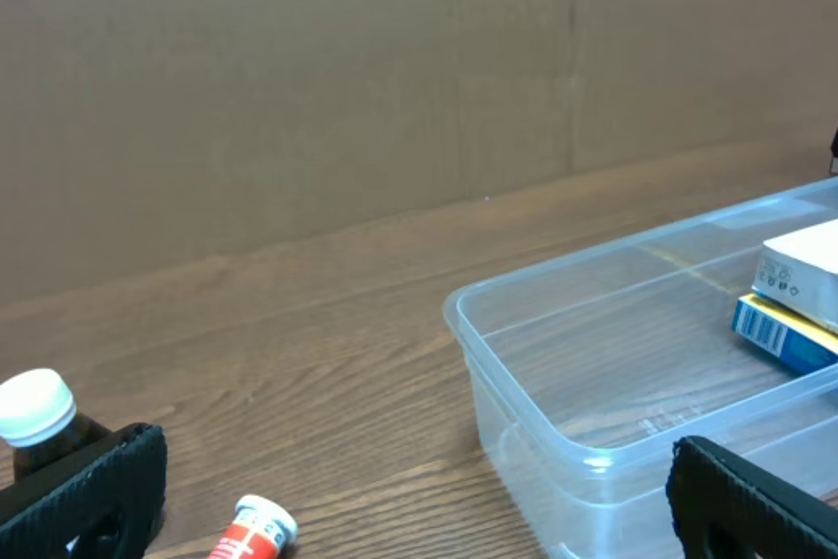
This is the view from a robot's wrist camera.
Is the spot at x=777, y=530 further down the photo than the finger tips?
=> Yes.
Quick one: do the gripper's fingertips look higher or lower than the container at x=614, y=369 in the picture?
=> Lower.
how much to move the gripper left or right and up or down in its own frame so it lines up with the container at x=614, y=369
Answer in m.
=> Right 0.132 m, down 0.143 m.
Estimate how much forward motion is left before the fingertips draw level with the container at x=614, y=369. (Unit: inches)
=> 8.5 in.
